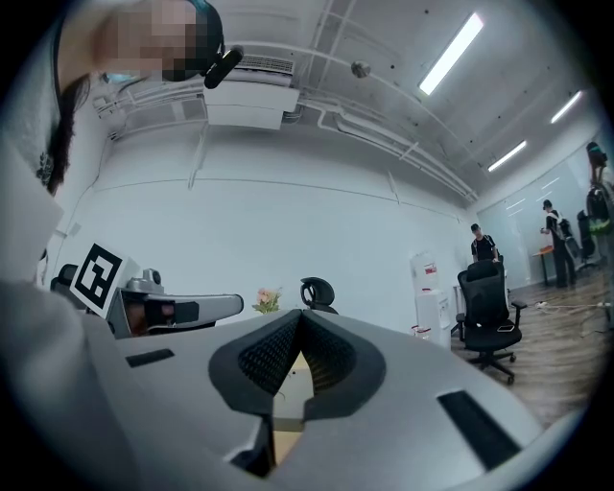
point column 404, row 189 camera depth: 2.05 meters
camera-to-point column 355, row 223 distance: 1.50 meters
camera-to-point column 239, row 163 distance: 1.38 meters
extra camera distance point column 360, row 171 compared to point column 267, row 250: 0.69 meters
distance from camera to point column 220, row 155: 1.35 meters
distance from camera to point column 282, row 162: 1.53 meters
